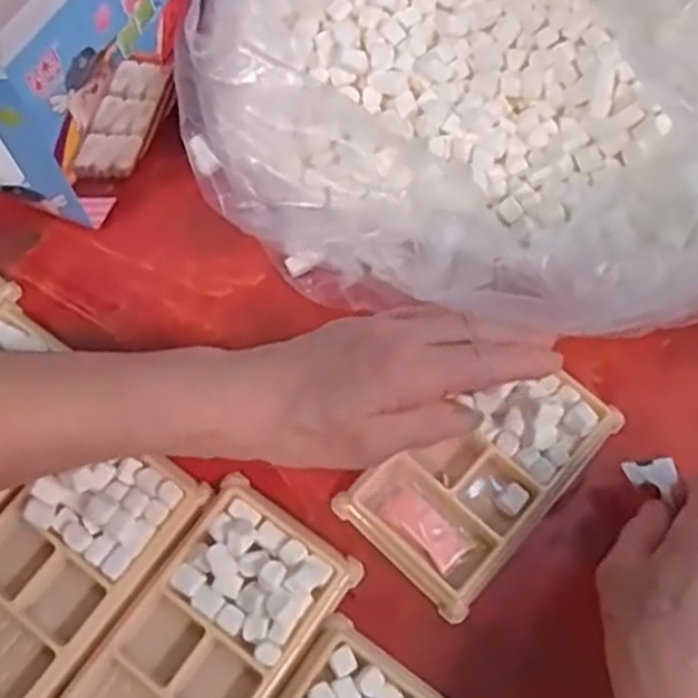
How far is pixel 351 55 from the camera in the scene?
17.35 inches

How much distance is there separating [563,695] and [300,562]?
5.29 inches

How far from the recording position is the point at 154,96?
458 millimetres

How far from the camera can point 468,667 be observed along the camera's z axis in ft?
1.27

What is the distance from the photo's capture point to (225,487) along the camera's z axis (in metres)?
0.41

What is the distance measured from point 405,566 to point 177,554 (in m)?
0.11

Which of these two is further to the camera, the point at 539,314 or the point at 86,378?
the point at 539,314

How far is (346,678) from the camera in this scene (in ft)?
1.22

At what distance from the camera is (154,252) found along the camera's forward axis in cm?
46.2

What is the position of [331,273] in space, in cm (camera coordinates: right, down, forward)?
(-1.0, -4.3, 45.5)

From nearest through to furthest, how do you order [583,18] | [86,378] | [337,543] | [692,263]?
[86,378] < [692,263] < [337,543] < [583,18]

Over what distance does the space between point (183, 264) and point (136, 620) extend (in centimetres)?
19.2

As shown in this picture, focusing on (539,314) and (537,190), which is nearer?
(539,314)

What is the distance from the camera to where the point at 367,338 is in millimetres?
355

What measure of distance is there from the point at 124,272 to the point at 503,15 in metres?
0.27

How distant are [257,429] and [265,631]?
10.3cm

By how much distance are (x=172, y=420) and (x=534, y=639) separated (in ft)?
0.66

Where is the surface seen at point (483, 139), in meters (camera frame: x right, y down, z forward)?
(0.074, -0.115, 0.445)

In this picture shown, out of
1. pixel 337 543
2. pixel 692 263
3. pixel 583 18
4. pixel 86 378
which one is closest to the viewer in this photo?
pixel 86 378

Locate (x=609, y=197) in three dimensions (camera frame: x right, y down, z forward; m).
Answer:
(0.130, -0.076, 0.409)

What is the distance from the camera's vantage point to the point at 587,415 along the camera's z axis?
418mm

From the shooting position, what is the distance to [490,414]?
1.388 feet

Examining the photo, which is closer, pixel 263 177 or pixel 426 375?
pixel 426 375
